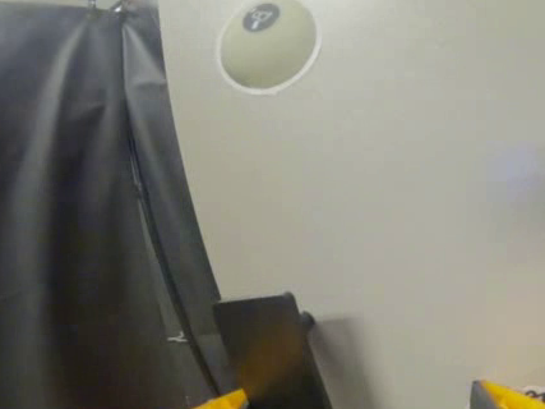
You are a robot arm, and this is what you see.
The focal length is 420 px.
i need the depth for the pale door at 517,238 Answer: Close to 4.3 in.
Can you see whether the point at 102,56 or the point at 82,274 is farther from the camera? Answer: The point at 102,56 is the more distant one.
is the point at 179,403 more distant from the lens than the point at 104,405
Write 1 for yes and 0 for no. Answer: 1
How far away does the point at 106,299 sit from the point where this was shot? Answer: 19.4 in.
Less than 10 in between the lens and the point at 126,267? Write 1 for yes and 0 for no. Answer: 0
Find the distance between the point at 499,318 and the camera. Answer: It's 4.5 in away.
